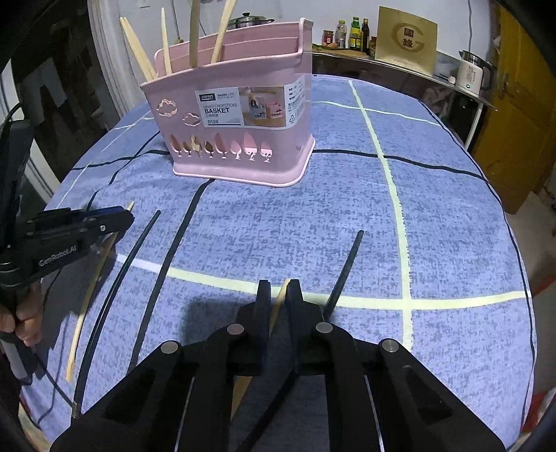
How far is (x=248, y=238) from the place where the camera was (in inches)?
5.96

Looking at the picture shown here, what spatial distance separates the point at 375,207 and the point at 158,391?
0.574ft

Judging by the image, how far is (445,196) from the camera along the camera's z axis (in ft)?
0.52

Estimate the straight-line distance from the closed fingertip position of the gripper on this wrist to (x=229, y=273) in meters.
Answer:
0.03

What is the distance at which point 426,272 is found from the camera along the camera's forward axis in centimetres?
12.0

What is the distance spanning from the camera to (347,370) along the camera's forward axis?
2.17 inches

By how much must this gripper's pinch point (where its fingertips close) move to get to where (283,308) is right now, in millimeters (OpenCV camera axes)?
(3, 7, -9)

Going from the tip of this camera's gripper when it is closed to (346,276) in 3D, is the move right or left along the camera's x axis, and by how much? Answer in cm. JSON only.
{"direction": "right", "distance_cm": 4.3}

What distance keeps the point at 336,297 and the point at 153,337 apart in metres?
0.12

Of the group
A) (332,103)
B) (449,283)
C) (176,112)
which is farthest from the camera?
(332,103)

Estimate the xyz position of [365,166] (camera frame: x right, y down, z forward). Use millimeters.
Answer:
(86, -66, 188)

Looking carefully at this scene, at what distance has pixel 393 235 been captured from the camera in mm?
141

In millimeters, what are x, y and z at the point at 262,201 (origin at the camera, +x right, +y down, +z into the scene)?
(-11, -26, 170)

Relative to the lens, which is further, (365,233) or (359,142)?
(359,142)

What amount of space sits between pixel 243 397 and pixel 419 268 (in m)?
0.14

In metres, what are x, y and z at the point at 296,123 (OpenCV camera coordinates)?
(0.016, -0.085, 0.149)

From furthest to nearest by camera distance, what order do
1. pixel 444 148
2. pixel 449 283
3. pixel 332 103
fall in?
pixel 332 103, pixel 444 148, pixel 449 283

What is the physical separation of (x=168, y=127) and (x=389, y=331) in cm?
24.0

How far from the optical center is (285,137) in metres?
0.15

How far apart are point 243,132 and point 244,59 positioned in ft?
0.20

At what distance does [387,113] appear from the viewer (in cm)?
27.3

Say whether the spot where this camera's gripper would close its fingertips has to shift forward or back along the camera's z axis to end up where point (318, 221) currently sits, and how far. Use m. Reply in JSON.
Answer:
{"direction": "forward", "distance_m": 0.025}

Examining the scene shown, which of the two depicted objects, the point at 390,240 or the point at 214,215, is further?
the point at 214,215

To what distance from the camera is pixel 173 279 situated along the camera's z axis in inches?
5.36

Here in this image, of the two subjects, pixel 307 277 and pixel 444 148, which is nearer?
pixel 307 277

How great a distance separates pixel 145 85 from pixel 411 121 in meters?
0.36

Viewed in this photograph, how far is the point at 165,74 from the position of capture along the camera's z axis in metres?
0.15
